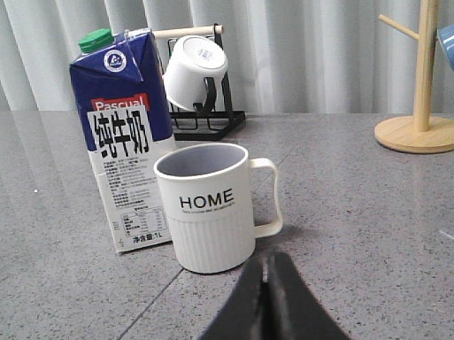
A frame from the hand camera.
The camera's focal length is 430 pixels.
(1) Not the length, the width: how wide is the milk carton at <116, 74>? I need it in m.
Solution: 0.076 metres.
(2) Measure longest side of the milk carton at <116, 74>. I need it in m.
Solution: 0.208 metres.
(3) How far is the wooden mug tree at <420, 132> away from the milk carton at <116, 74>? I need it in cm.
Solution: 43.5 centimetres.
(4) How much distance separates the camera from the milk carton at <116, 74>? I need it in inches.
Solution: 14.8 inches.
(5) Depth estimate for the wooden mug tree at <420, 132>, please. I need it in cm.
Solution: 62.8 centimetres.
